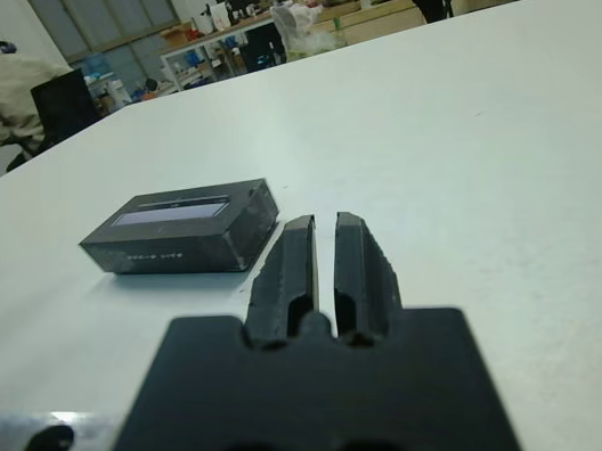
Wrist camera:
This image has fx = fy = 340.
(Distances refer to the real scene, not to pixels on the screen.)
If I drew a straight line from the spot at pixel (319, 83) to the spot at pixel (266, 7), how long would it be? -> 149.6 in
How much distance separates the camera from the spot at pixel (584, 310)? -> 4.3 in
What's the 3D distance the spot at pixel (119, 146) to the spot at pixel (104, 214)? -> 10.9 in
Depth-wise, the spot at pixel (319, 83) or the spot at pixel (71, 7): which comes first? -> the spot at pixel (319, 83)
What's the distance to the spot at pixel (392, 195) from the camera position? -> 8.0 in
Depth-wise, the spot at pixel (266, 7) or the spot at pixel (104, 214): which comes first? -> the spot at pixel (104, 214)
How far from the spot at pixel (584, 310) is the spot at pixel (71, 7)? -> 199.1 in
